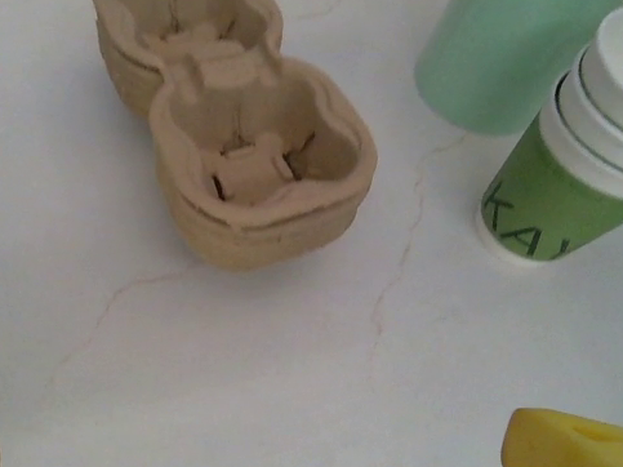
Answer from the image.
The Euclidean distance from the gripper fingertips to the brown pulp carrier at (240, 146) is 23.2 cm.
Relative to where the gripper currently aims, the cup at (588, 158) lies 16.8 cm to the right and 0.5 cm up.
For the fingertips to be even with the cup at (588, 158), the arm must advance 17.3 cm.
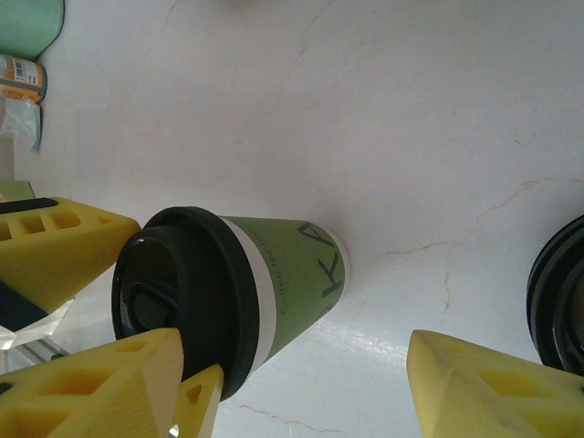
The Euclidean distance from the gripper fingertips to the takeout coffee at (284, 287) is 6.2 cm.
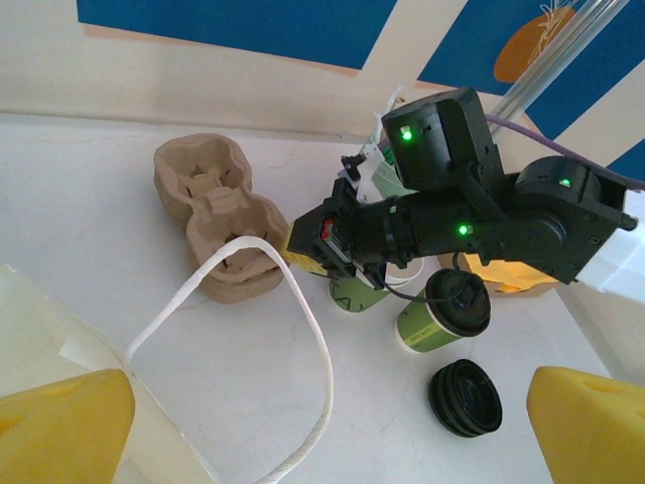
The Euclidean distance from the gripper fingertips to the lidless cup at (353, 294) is 40.3 cm.
